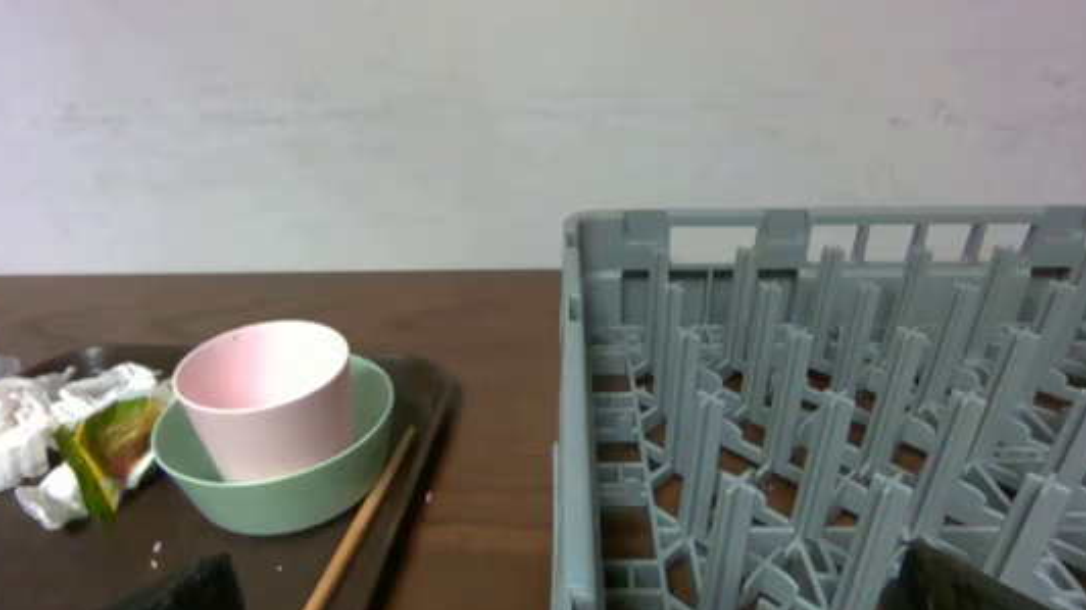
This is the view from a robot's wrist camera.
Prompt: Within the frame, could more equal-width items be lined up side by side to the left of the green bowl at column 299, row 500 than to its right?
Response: no

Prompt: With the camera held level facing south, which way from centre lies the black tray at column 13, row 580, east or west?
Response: east

